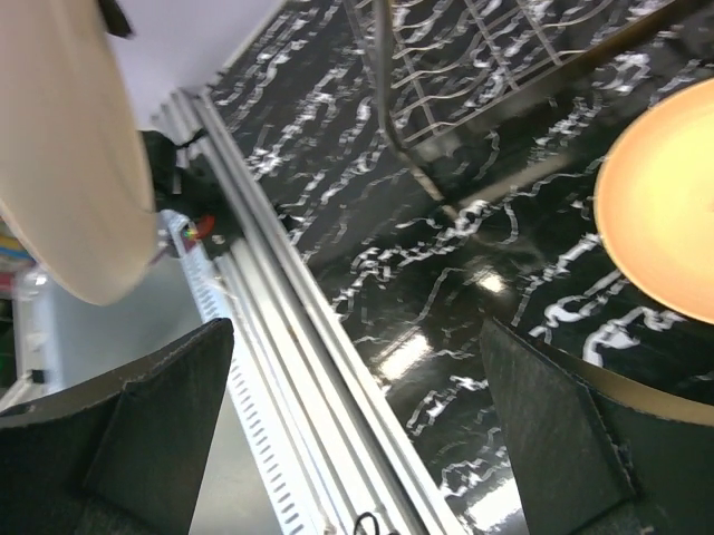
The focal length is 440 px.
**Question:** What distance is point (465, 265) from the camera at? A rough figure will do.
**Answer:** 43 centimetres

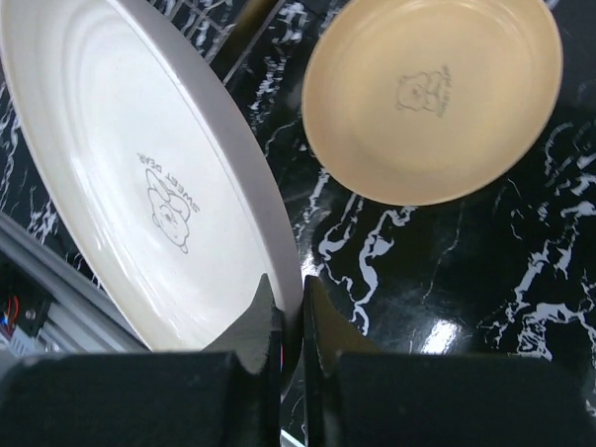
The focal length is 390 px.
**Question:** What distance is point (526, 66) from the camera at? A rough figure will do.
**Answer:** 29 centimetres

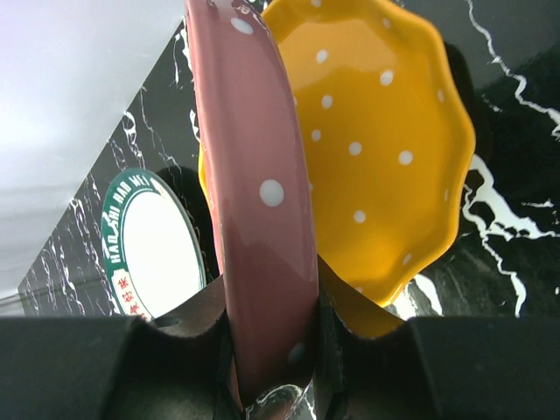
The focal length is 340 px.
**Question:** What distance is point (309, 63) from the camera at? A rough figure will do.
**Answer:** 21 centimetres

